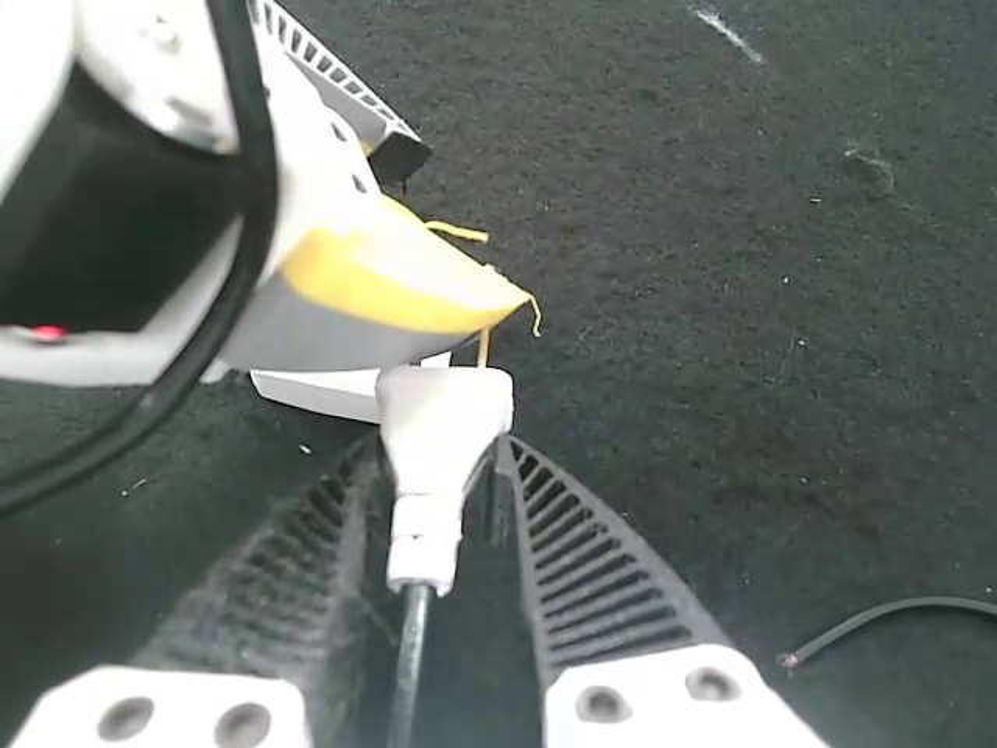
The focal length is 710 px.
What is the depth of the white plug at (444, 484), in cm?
12.0
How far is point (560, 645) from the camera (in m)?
0.083
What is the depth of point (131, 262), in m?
0.077
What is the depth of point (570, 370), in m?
0.207
